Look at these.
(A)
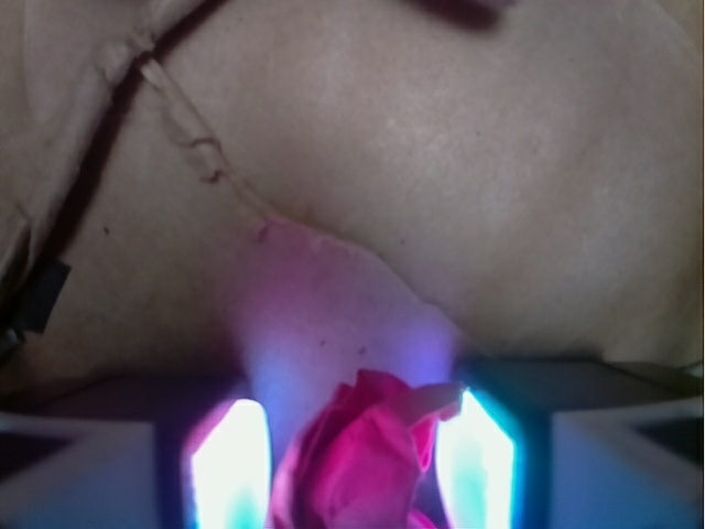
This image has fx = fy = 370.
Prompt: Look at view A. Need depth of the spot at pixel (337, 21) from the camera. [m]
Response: Looks like 0.048 meters.

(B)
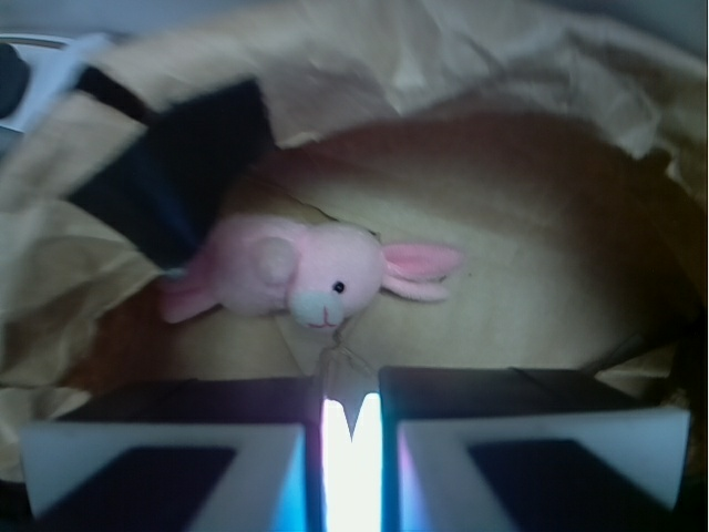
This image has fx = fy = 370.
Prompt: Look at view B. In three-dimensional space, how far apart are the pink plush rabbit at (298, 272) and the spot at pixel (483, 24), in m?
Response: Best guess: 0.082 meters.

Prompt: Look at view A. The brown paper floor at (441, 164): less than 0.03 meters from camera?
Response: No

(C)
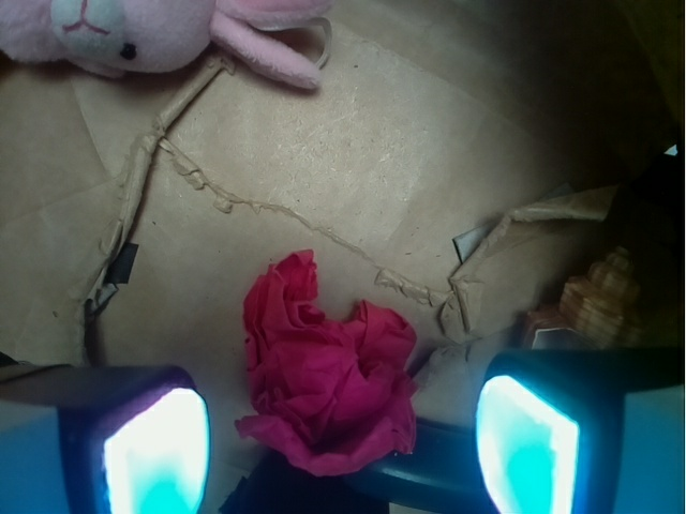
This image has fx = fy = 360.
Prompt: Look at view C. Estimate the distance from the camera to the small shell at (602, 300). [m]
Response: Approximately 0.099 meters.

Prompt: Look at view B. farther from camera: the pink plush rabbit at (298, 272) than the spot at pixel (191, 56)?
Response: Yes

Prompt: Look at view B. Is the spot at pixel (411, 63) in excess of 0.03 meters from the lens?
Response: Yes

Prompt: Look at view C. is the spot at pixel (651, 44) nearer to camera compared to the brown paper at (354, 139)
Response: Yes

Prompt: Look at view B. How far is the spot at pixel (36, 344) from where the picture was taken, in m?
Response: I'd estimate 0.068 meters.

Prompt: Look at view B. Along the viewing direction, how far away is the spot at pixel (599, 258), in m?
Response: Around 0.150 meters.

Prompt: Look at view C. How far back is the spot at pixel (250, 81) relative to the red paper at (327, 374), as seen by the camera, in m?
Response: Depth difference is 0.022 meters.

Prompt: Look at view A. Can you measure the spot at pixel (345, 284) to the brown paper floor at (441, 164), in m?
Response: Around 0.023 meters, point to point.

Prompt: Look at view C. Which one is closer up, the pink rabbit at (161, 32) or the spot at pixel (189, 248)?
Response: Pretty sure it's the pink rabbit at (161, 32).

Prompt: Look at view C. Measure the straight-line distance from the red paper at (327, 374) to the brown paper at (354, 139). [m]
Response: 0.072 meters or so.

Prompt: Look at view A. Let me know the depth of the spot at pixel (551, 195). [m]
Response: Looks like 0.053 meters.

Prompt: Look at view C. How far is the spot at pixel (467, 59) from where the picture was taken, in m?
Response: It's roughly 0.108 meters from the lens.

